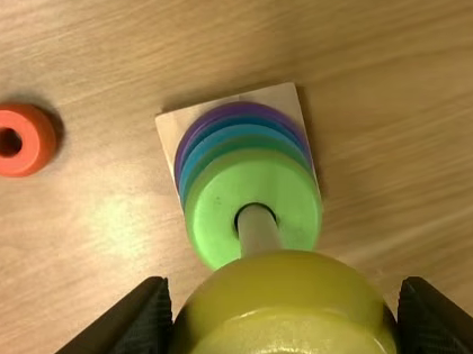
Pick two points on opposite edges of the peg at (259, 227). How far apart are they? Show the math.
True size ~ 1.3 cm
Edge pixels: (238, 232), (276, 224)
Apparent size = sqrt((276 - 238)**2 + (232 - 224)**2) = 39 px
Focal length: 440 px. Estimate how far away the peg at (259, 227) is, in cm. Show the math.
Depth = focal length * true size / apparent size = 440 * 1.3 / 39 = 14.7 cm
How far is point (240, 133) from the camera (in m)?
0.198
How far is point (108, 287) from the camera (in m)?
0.288
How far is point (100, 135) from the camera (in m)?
0.270
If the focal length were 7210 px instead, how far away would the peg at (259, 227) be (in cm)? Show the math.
Depth = focal length * true size / apparent size = 7210 * 1.3 / 39 = 240.3 cm
